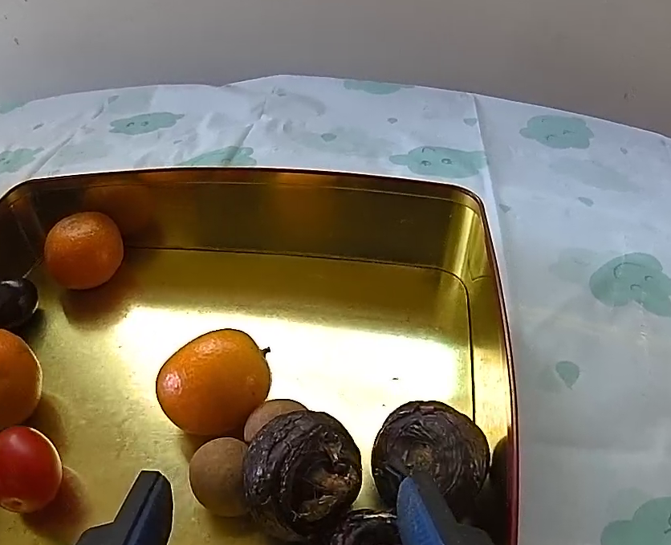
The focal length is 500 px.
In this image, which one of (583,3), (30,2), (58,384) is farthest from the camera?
(30,2)

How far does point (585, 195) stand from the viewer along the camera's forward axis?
0.300 m

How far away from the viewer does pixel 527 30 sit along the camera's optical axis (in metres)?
0.466

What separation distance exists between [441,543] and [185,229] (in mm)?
203

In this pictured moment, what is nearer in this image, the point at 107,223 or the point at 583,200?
the point at 107,223

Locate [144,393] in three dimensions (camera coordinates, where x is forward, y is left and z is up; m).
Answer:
(0.184, 0.077, -0.048)

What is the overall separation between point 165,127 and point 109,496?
31.0 centimetres

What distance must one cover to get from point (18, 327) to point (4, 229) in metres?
0.055

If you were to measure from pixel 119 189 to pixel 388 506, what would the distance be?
0.193m

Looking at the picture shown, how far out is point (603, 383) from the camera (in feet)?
0.618

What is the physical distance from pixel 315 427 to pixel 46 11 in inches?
26.93

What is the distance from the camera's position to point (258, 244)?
0.807 ft

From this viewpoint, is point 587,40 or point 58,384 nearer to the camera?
point 58,384

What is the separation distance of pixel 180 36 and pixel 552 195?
1.543ft

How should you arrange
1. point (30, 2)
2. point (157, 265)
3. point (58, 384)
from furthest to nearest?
point (30, 2)
point (157, 265)
point (58, 384)

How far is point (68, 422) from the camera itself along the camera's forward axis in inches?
6.76

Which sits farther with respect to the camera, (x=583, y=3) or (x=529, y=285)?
(x=583, y=3)

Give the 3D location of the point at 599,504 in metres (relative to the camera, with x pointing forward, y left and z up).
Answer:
(0.148, -0.100, -0.079)

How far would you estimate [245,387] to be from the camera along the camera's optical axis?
0.519 feet

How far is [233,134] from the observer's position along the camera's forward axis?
35.6 centimetres

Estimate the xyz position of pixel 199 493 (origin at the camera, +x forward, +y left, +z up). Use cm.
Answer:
(13.9, 4.2, -6.8)

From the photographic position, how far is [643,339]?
20.7 centimetres

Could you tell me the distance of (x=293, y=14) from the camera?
50.6 cm
